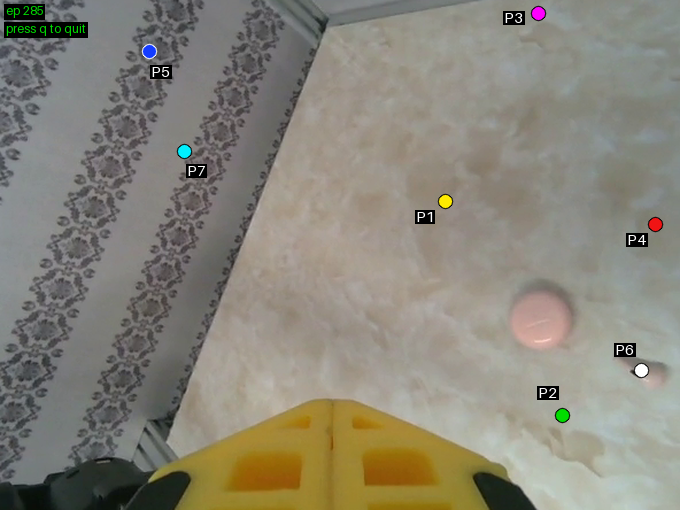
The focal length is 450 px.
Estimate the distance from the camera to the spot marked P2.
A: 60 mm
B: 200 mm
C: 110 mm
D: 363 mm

D: 363 mm

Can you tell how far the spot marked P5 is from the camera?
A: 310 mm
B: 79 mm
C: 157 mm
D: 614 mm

D: 614 mm

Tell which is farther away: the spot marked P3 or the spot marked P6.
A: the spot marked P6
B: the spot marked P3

B: the spot marked P3

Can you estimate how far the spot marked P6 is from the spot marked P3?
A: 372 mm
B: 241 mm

A: 372 mm

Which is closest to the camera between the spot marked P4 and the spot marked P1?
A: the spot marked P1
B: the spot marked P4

B: the spot marked P4

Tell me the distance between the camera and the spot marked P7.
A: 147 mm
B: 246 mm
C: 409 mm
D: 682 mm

D: 682 mm

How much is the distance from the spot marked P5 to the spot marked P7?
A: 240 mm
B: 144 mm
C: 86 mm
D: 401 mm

B: 144 mm

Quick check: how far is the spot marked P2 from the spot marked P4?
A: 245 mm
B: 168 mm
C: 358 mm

B: 168 mm

